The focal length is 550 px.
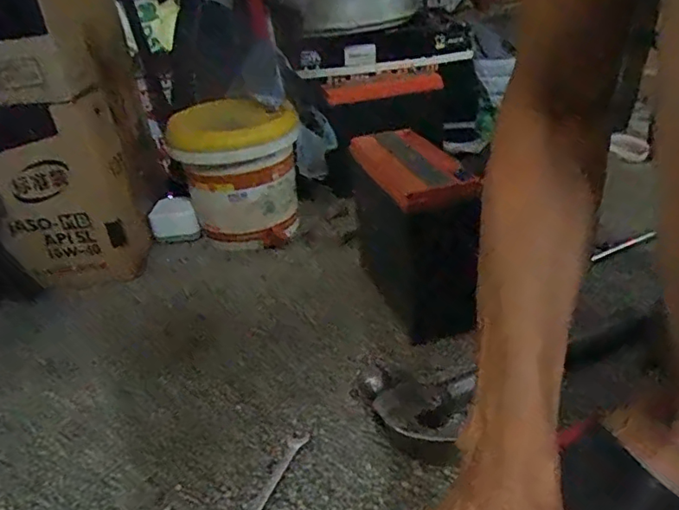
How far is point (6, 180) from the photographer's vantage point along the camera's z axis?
0.663 m

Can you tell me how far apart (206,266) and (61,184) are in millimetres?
209

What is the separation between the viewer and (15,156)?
25.94 inches

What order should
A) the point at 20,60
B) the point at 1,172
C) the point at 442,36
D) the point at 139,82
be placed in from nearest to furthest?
the point at 20,60
the point at 1,172
the point at 139,82
the point at 442,36

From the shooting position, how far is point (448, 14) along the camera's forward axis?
1015 millimetres

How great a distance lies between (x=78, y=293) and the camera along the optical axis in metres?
0.735

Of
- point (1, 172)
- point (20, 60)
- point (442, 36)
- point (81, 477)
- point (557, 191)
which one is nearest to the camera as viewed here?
point (557, 191)

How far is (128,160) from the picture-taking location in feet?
2.872

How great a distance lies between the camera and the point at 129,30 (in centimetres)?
79.8

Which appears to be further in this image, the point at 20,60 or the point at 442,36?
the point at 442,36

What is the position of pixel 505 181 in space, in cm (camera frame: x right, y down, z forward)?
(9.6, -4.2, 31.9)

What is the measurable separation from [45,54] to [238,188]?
0.267 metres

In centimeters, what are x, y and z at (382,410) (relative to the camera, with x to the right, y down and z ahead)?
(3.6, 13.1, 45.5)

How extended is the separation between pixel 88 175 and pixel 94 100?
117 mm

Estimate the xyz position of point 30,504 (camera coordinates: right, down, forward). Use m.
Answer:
(-0.252, 0.203, 0.439)

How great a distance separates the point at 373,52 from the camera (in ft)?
3.122

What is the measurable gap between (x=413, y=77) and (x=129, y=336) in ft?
2.000

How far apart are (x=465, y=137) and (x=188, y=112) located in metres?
0.471

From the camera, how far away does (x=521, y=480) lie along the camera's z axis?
0.802ft

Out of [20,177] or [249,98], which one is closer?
[20,177]

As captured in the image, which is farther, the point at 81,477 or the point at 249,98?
the point at 249,98

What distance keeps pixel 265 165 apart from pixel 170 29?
0.921 ft

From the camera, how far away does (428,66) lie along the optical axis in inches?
36.89
